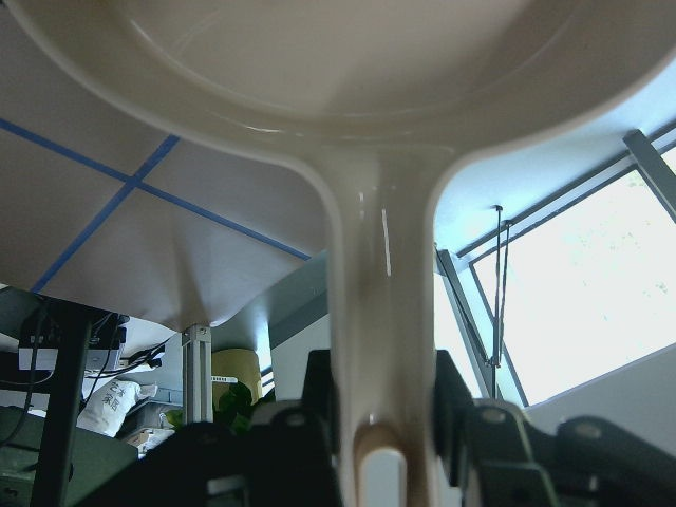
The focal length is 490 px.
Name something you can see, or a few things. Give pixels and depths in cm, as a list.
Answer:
- beige dustpan (349, 62): 19.0 cm

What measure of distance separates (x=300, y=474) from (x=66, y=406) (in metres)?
0.72

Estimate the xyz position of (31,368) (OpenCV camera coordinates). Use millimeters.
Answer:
(-485, 178, 757)

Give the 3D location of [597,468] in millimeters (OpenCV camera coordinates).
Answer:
(49, 42, 96)

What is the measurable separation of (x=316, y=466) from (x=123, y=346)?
846mm

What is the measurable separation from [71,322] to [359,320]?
0.71 m

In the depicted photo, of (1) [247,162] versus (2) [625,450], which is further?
(1) [247,162]

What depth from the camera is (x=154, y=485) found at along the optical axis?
0.09m

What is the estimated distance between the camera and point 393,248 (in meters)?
0.14

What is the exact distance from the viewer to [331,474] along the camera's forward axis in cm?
8.3

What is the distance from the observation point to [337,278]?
0.14 meters

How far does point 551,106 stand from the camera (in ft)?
0.52

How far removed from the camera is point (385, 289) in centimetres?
14.2

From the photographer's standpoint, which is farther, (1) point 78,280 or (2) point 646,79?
(1) point 78,280

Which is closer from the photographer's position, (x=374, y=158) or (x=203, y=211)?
(x=374, y=158)

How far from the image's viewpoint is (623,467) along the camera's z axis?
90 mm

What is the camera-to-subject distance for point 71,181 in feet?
1.53

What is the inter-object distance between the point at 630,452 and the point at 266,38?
17.1 centimetres
